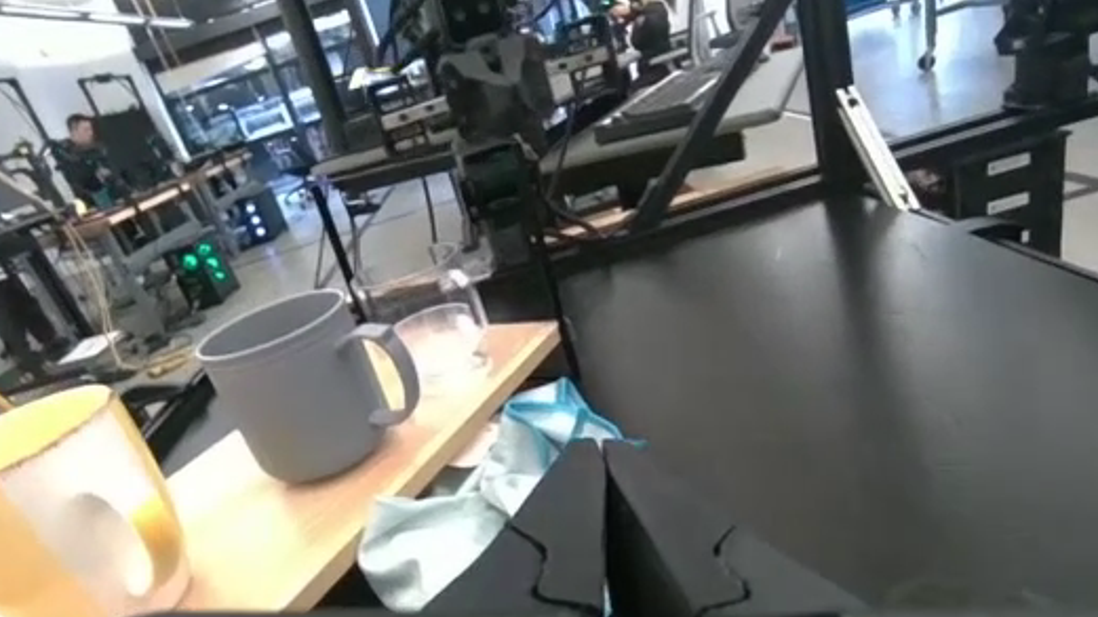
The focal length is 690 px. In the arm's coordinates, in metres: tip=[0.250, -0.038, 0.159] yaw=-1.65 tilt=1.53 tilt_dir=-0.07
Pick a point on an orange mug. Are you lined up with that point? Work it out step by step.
Orange mug: at (41, 523)
Where the gripper would land if it went straight down: below the image
Error right in the image ~ -0.229 m
Error up in the image ~ 0.128 m
Image right, in the arm's axes = (cos(yaw), sin(yaw)) = (cos(-1.65), sin(-1.65)) = (-0.079, -0.997)
Image up, in the arm's axes = (-sin(yaw), cos(yaw)) = (0.997, -0.079)
Move = error right * image right + error up * image up = -0.229 * (-0.079, -0.997) + 0.128 * (0.997, -0.079) = (0.146, 0.218) m
New position = tip + move = (0.250, -0.038) + (0.146, 0.218) = (0.396, 0.180) m
Distance to move = sqrt(0.146**2 + 0.218**2) = 0.262 m
Lined up (within 0.02 m)? 0.262 >= 0.02, so no
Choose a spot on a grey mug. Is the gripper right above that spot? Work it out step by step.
Grey mug: at (298, 384)
Where the gripper would land if it went straight down: below the image
Error right in the image ~ -0.160 m
Error up in the image ~ 0.237 m
Image right, in the arm's axes = (cos(yaw), sin(yaw)) = (cos(-1.65), sin(-1.65)) = (-0.079, -0.997)
Image up, in the arm's axes = (-sin(yaw), cos(yaw)) = (0.997, -0.079)
Move = error right * image right + error up * image up = -0.160 * (-0.079, -0.997) + 0.237 * (0.997, -0.079) = (0.249, 0.141) m
New position = tip + move = (0.250, -0.038) + (0.249, 0.141) = (0.499, 0.103) m
Distance to move = sqrt(0.249**2 + 0.141**2) = 0.286 m
Lined up (within 0.02 m)? 0.286 >= 0.02, so no
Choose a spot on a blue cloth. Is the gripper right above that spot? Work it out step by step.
Blue cloth: at (471, 495)
Where the gripper would land if it went straight down: below the image
Error right in the image ~ -0.089 m
Error up in the image ~ 0.225 m
Image right, in the arm's axes = (cos(yaw), sin(yaw)) = (cos(-1.65), sin(-1.65)) = (-0.079, -0.997)
Image up, in the arm's axes = (-sin(yaw), cos(yaw)) = (0.997, -0.079)
Move = error right * image right + error up * image up = -0.089 * (-0.079, -0.997) + 0.225 * (0.997, -0.079) = (0.231, 0.071) m
New position = tip + move = (0.250, -0.038) + (0.231, 0.071) = (0.481, 0.033) m
Distance to move = sqrt(0.231**2 + 0.071**2) = 0.242 m
Lined up (within 0.02 m)? 0.242 >= 0.02, so no
